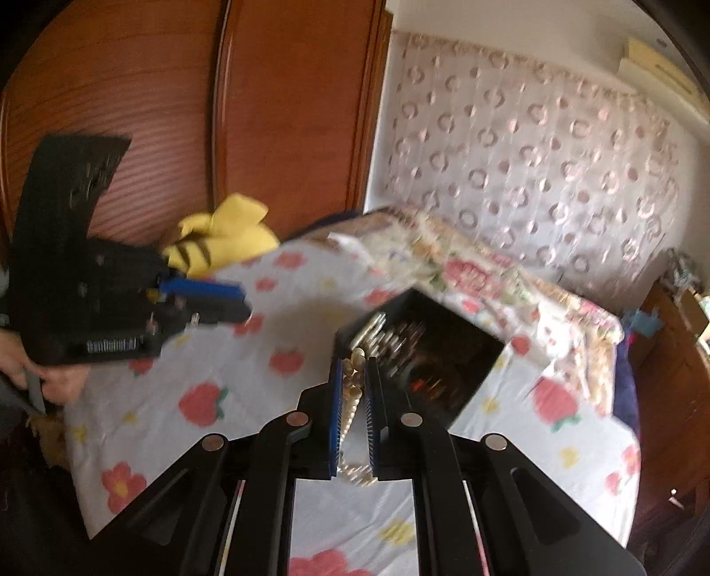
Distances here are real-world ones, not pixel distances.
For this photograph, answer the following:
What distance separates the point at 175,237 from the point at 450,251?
1.050 metres

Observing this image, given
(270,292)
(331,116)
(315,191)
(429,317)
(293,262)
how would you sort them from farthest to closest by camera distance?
(315,191) > (331,116) > (293,262) > (270,292) > (429,317)

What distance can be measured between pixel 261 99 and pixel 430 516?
0.985 metres

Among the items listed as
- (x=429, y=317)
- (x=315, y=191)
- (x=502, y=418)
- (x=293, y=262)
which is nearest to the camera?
(x=502, y=418)

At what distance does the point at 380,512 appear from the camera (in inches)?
6.46

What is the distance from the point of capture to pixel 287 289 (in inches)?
14.84

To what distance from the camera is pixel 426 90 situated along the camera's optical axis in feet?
5.104

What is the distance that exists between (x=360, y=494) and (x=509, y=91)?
2.140 meters

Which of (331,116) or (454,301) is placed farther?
(331,116)

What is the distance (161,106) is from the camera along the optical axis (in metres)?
0.462

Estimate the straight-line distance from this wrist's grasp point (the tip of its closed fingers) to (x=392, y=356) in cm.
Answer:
15.2

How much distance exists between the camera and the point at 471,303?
0.863 meters

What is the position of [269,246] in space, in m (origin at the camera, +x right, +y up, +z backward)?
(-0.226, 0.141, -0.703)

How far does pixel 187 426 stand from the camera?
196 millimetres

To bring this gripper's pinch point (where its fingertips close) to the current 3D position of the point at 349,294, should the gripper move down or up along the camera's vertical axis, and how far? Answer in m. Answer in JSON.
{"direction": "up", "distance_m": 0.043}

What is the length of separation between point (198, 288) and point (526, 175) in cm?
199.5

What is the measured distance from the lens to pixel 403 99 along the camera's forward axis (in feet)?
5.555

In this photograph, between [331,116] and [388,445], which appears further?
[331,116]

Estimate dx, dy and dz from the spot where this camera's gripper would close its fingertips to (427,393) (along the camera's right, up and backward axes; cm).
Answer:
(7.1, -5.5, -11.9)

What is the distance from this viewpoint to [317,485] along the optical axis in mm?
179

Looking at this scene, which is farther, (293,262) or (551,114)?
(551,114)

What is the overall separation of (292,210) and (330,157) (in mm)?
293

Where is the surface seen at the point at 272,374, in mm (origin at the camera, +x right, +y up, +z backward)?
(-82, -76, -262)

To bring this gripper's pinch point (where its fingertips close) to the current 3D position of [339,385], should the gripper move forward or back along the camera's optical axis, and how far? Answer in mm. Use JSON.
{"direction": "back", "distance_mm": 28}

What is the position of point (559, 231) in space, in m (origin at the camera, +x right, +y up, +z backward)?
(1.420, 0.468, -1.454)

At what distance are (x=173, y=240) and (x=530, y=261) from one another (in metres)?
2.077

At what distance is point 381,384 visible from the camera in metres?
0.100
